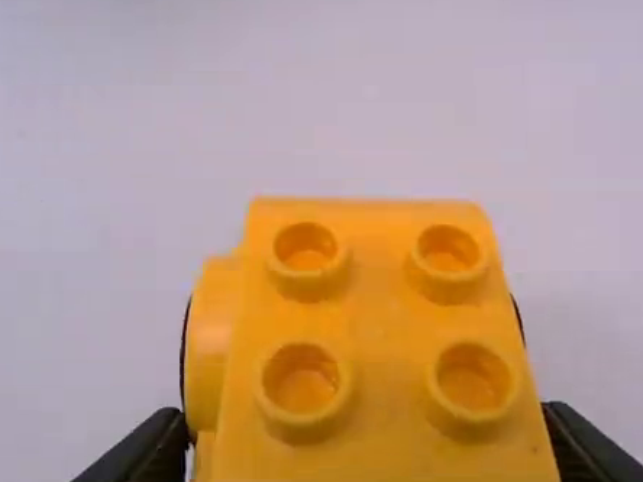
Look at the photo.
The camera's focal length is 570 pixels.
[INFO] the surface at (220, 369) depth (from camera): 82 millimeters
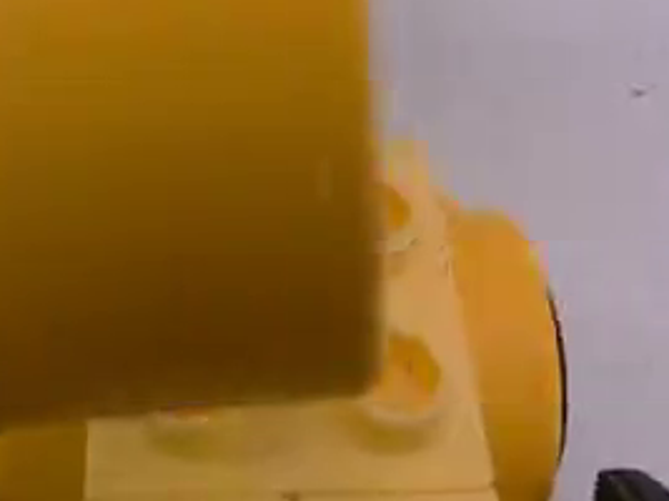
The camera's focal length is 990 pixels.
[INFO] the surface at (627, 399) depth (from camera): 131 millimeters
